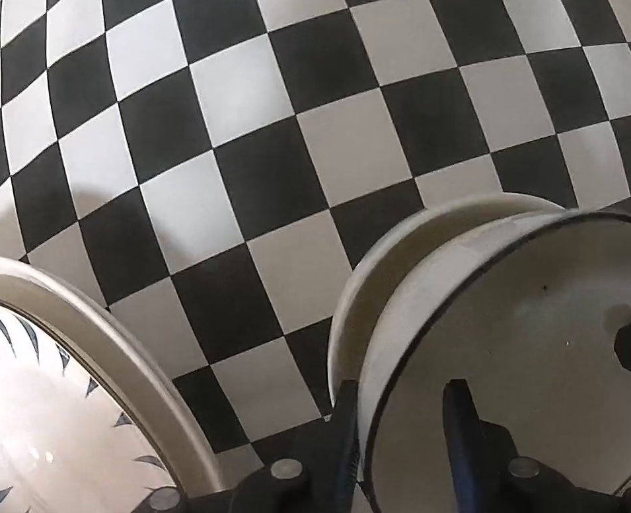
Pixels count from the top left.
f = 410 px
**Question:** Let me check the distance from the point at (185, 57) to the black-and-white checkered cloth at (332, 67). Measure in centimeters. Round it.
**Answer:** Approximately 7 cm.

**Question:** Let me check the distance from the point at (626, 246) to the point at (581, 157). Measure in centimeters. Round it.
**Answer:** Approximately 10 cm.

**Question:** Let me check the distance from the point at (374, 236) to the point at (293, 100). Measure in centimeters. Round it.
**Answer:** Approximately 7 cm.

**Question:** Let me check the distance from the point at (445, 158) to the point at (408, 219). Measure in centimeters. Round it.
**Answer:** Approximately 4 cm.

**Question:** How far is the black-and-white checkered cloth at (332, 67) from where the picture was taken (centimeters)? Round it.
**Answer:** 17 cm, roughly.

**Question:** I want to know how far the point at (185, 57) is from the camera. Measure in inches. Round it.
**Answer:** 7 in, roughly.

